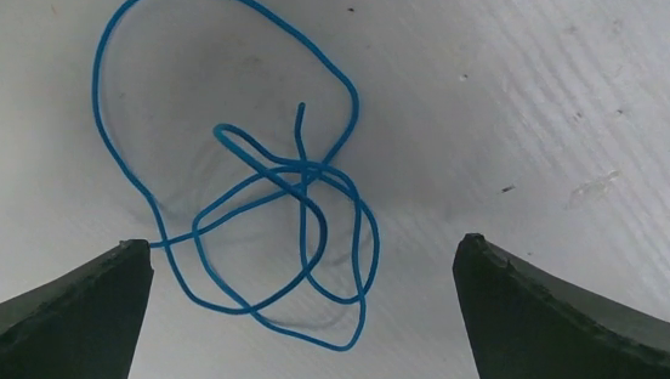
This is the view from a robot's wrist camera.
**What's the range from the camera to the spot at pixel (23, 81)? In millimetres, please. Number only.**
158

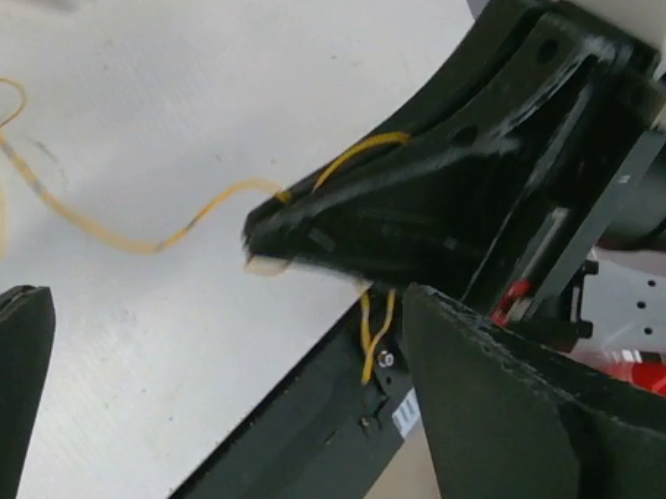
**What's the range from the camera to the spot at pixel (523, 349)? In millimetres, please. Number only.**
108

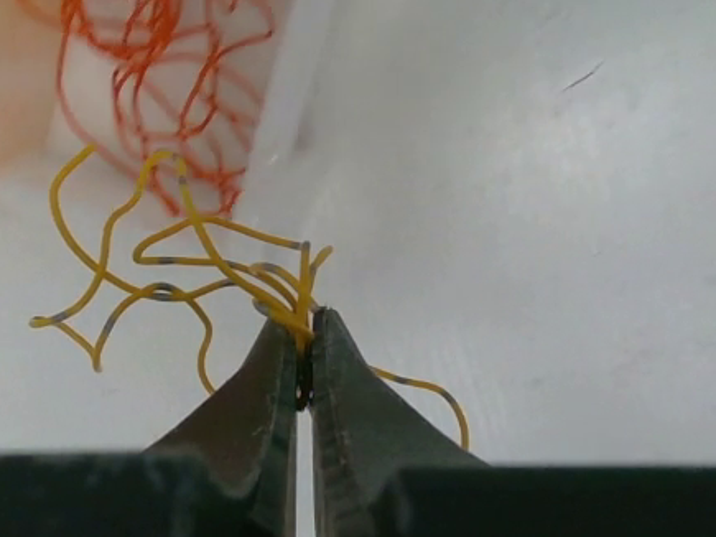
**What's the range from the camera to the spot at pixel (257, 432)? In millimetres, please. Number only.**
83

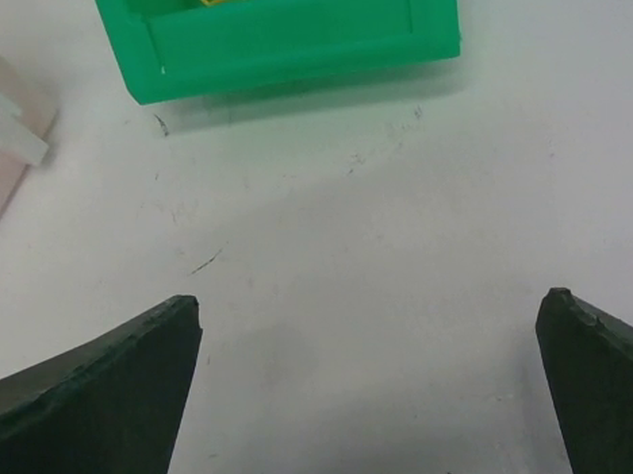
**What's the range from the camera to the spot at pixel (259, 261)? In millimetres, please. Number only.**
212

